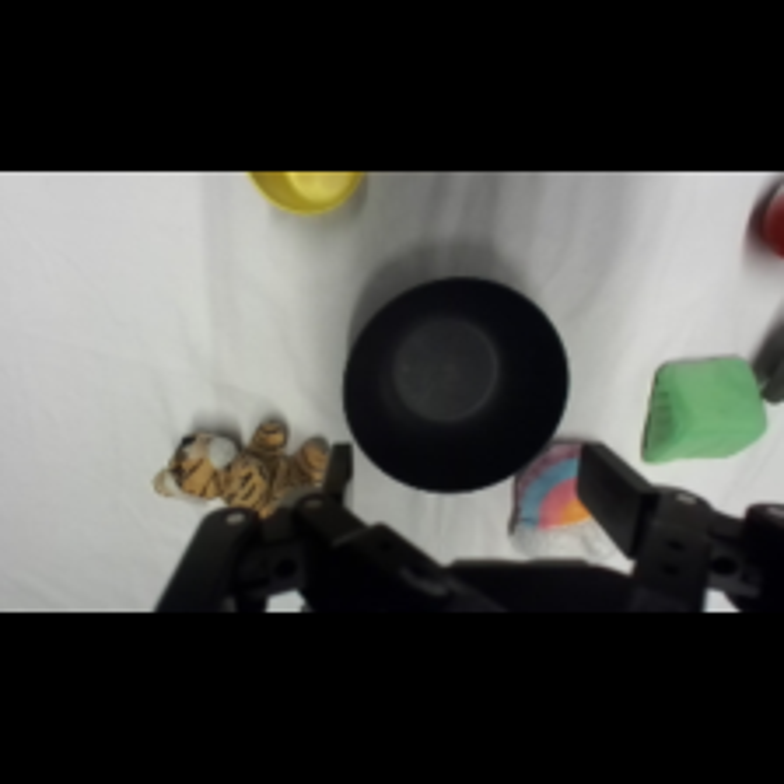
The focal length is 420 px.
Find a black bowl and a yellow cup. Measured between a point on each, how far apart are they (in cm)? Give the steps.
Black bowl: at (460, 386), depth ~ 38.7 cm
Yellow cup: at (292, 190), depth ~ 33.5 cm
Gap in the image plane ~ 20.9 cm
Depth gap = 38.7 - 33.5 = 5.2 cm
Total distance = sqrt(gap in the image plane**2 + depth gap**2) = sqrt(20.9**2 + 5.2**2) = 21.5 cm
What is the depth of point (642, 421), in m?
0.410
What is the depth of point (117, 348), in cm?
38.0
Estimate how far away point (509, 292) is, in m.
0.314
